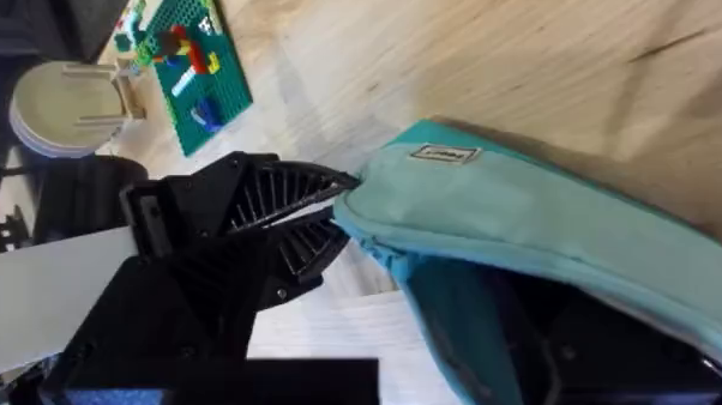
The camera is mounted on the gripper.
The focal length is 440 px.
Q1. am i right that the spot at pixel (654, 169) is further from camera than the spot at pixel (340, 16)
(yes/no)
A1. no

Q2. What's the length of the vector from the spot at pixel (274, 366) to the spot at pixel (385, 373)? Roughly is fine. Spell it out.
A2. twenty-nine centimetres

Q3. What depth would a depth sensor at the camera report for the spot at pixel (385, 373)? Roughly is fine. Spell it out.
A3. thirty-six centimetres

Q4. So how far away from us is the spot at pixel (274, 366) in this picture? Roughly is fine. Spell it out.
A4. ten centimetres

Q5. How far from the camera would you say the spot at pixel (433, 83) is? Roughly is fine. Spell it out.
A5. twenty-seven centimetres

